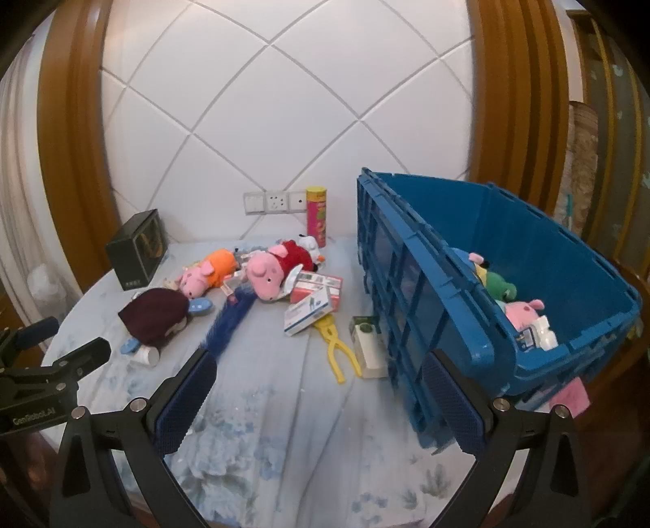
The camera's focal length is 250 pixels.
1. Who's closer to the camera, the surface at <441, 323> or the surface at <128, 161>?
surface at <441, 323>
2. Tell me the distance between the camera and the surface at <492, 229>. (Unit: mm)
567
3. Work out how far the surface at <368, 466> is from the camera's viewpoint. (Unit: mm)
304
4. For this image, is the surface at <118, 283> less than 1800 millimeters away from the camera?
Yes.
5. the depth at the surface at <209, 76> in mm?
598
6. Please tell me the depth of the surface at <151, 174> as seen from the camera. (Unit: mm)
782
